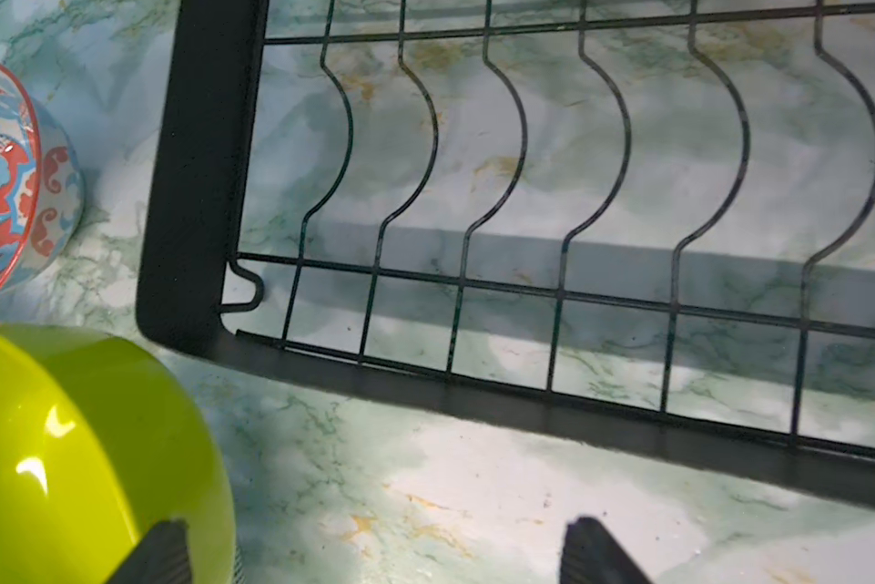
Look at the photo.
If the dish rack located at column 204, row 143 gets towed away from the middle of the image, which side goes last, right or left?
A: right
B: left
A
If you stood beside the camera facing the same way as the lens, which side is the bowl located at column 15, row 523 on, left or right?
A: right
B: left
B
